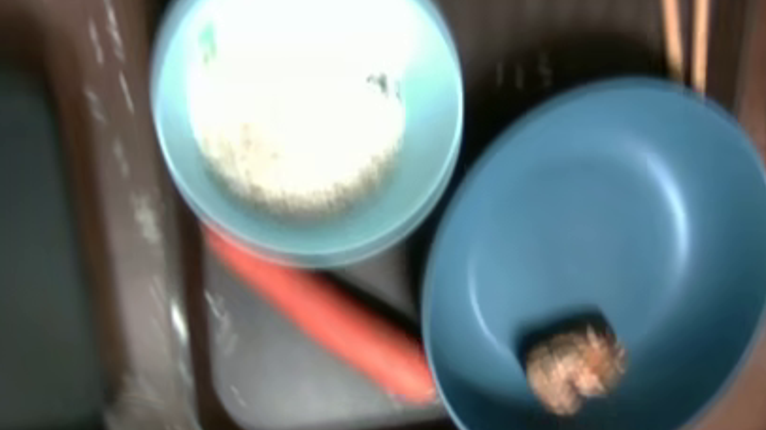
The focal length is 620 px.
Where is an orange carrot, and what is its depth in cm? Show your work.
Position in the image: (365, 342)
Edge pixels: (306, 335), (337, 289)
Size in pixels = √((337 − 306)² + (335 − 289)²) = 55 px
Physical size ≈ 2.6 cm
Distance from the camera = focal length × physical size / size in pixels = 620 × 2.6 / 55 = 29.3 cm
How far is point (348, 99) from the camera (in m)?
0.278
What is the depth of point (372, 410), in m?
0.331
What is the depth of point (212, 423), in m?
0.306
